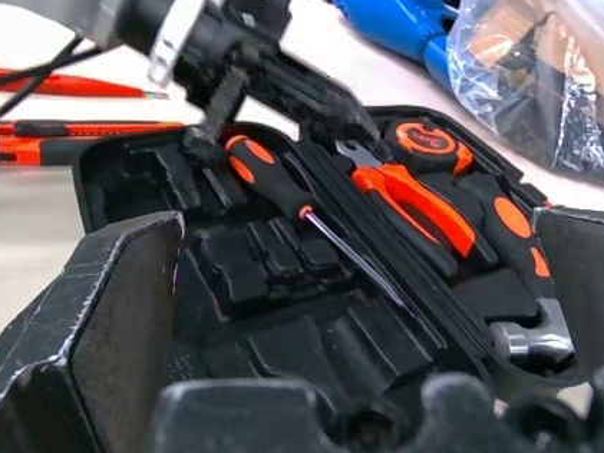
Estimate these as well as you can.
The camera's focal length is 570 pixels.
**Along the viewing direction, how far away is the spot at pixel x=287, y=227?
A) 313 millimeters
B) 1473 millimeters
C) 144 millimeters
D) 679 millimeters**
A) 313 millimeters

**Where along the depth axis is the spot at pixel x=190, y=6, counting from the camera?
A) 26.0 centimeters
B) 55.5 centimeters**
A) 26.0 centimeters

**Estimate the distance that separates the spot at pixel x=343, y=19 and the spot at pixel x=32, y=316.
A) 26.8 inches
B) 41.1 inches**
A) 26.8 inches

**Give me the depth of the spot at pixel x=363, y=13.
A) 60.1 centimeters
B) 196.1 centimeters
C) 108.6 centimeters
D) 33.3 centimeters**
A) 60.1 centimeters

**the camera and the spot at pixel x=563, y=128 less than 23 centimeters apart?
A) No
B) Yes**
A) No

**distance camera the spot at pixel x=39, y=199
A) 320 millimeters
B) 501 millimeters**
A) 320 millimeters

